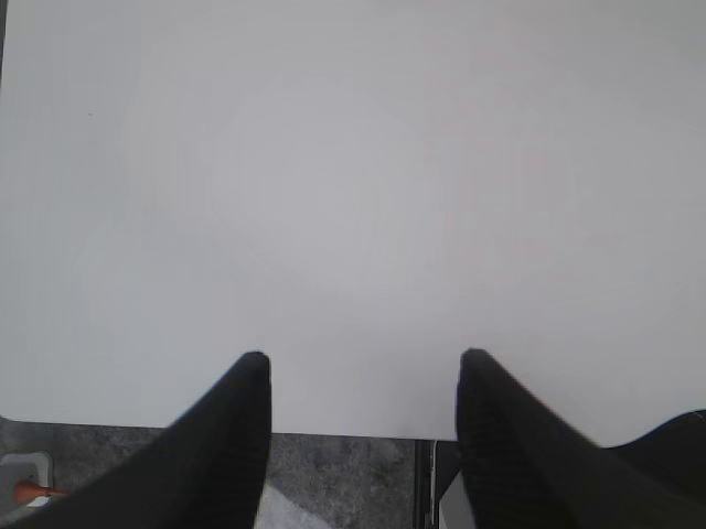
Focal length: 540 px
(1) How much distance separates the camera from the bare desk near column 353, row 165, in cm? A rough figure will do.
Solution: about 34 cm
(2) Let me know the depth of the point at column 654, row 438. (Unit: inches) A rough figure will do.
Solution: about 12 in
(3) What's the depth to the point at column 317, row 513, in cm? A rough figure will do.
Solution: about 107 cm
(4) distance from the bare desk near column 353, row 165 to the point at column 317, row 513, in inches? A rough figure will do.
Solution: about 37 in
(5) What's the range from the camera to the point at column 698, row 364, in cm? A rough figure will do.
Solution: about 31 cm
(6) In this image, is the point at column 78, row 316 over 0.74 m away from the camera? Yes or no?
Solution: no
